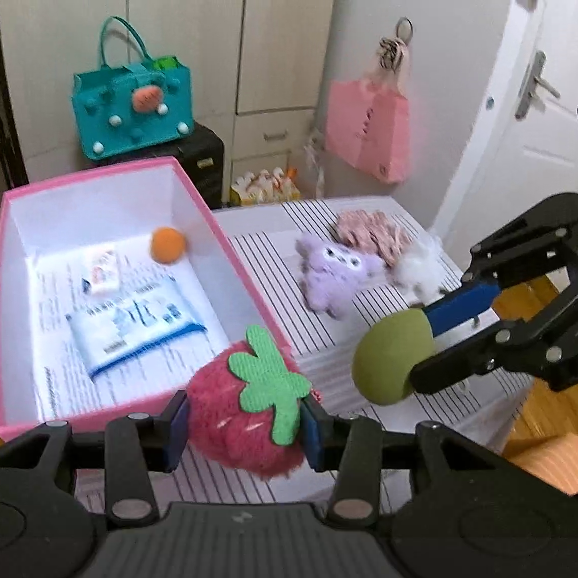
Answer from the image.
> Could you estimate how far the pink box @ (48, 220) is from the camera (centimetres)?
39.0
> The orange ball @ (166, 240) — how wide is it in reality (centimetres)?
4.0
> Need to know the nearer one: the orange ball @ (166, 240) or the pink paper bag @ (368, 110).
orange ball
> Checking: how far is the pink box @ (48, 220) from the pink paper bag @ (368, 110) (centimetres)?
96.5
